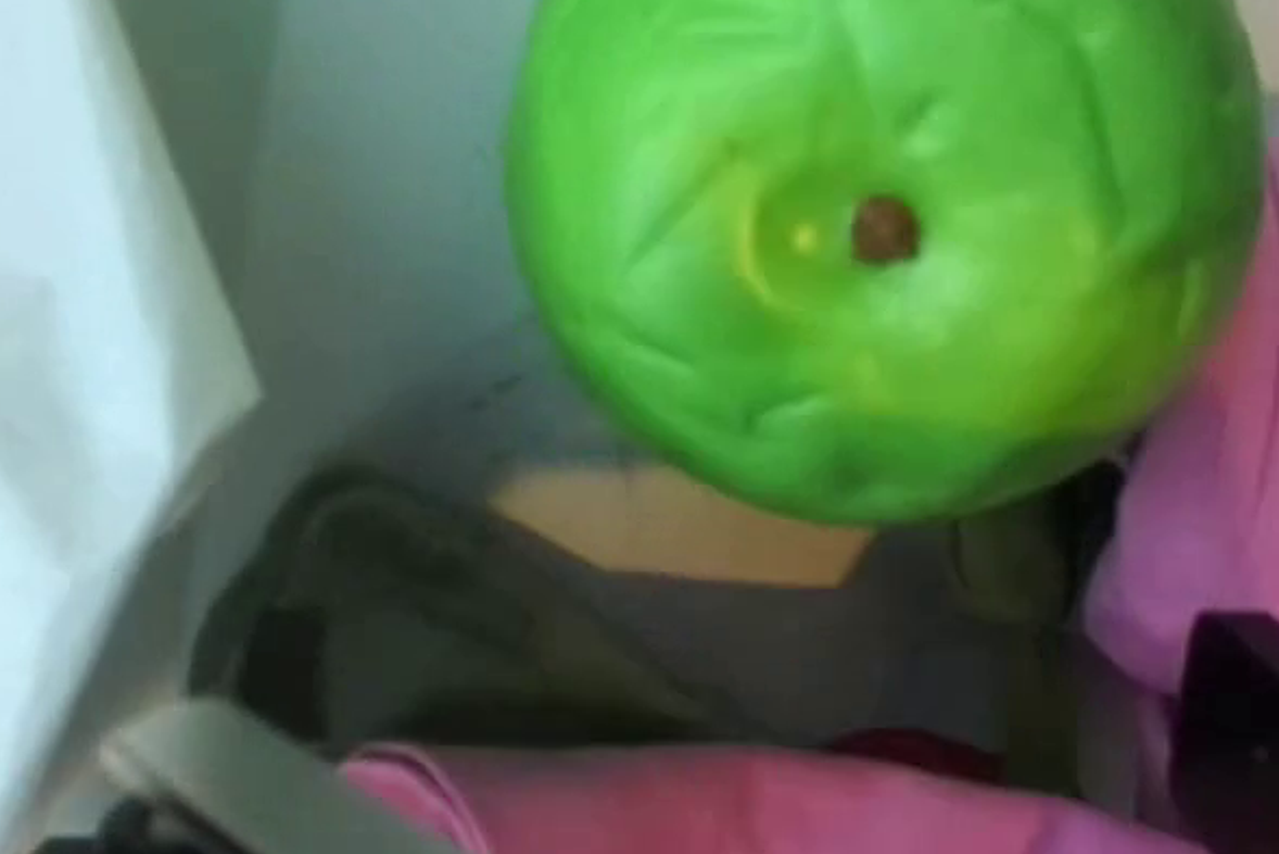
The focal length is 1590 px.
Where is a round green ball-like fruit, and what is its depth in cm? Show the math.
Pixel: (891, 109)
Endpoints: (509, 196), (1259, 102)
Size in pixels = √((1259 - 509)² + (196 - 102)²) = 756 px
True size ≈ 7.6 cm
Depth = focal length × true size / size in pixels = 1590 × 7.6 / 756 = 16.0 cm
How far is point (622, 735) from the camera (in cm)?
22.6
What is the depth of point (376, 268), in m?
0.216
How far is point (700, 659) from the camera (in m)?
0.257
